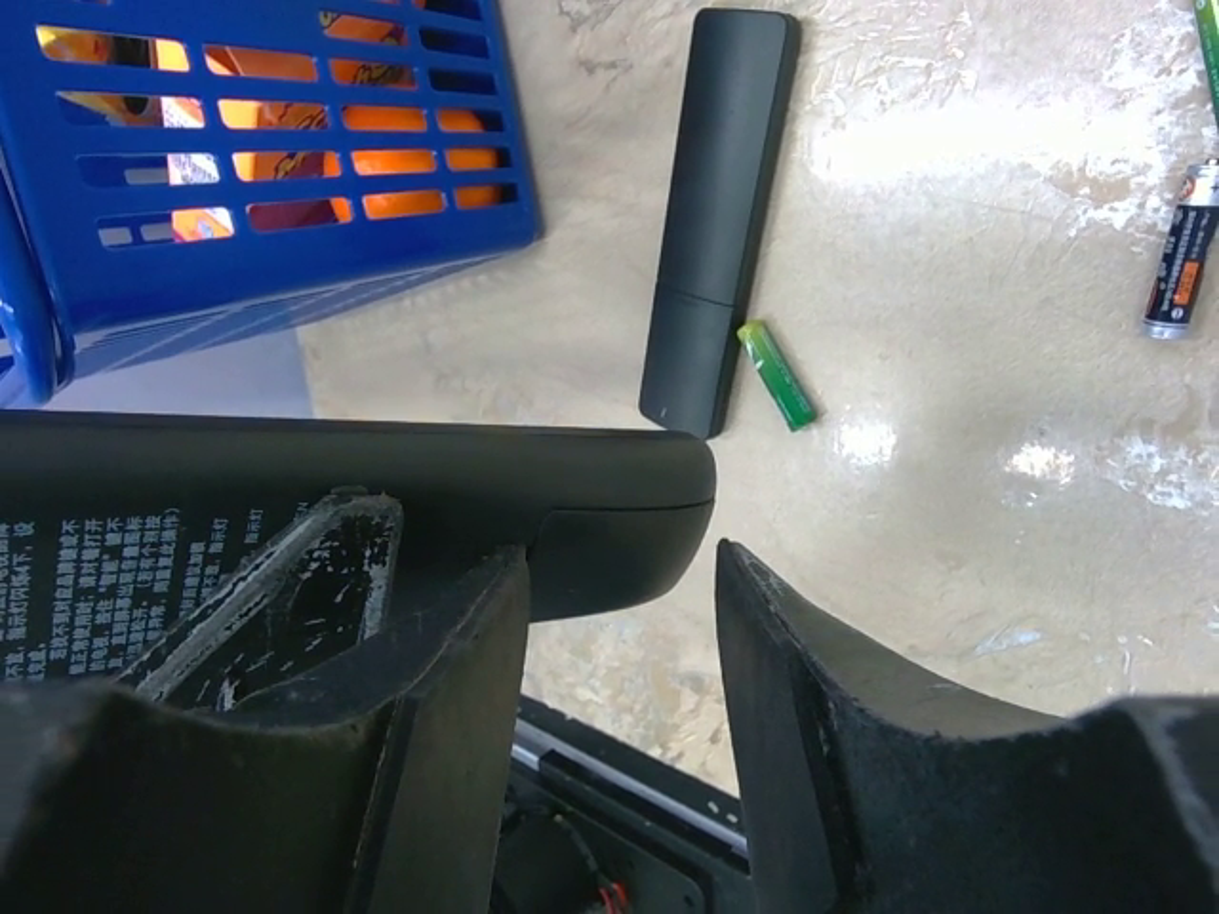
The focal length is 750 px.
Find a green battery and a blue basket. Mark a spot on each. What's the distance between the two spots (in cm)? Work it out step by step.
Green battery: pixel (755, 337), depth ≈ 27.1 cm
Blue basket: pixel (103, 294), depth ≈ 19.7 cm
Offset in the image plane ≈ 18.6 cm
Depth offset = 27.1 - 19.7 = 7.4 cm
Total distance = √(offset in the image plane² + depth offset²) = √(18.6² + 7.4²) = 20.0 cm
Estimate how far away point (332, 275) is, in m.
0.257
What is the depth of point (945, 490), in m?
0.248
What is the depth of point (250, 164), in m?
0.237
